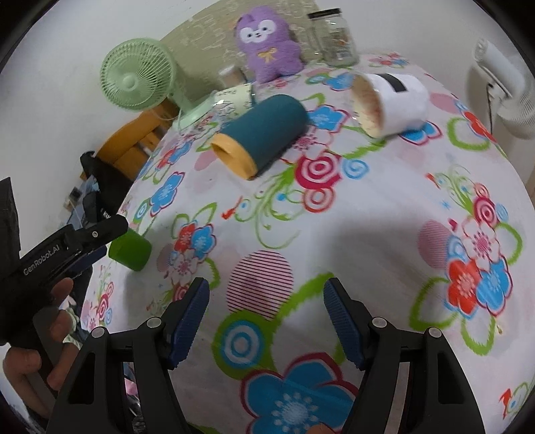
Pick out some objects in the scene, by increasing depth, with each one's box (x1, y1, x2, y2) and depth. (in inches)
- white cup: [351, 73, 430, 138]; 5.0 in
- dark teal cylinder: [220, 94, 309, 172]; 7.7 in
- white cup: [214, 83, 255, 121]; 11.1 in
- wooden chair: [96, 99, 178, 181]; 29.0 in
- black bag: [80, 151, 133, 215]; 31.9 in

